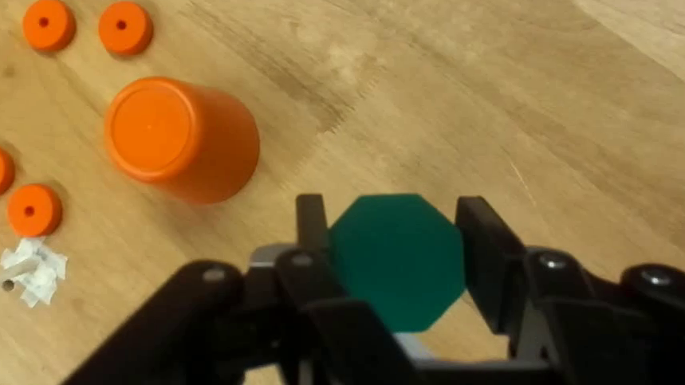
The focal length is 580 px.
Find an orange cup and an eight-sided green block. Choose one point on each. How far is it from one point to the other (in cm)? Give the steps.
Orange cup: pixel (180, 128), depth ≈ 30.1 cm
Eight-sided green block: pixel (396, 241), depth ≈ 16.0 cm
Offset across the image ≈ 9.3 cm
Depth offset = 30.1 - 16.0 = 14.1 cm
Distance = √(offset across the image² + depth offset²) = √(9.3² + 14.1²) = 16.9 cm
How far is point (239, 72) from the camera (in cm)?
38.7
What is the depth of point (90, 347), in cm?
39.5
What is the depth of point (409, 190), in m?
0.359
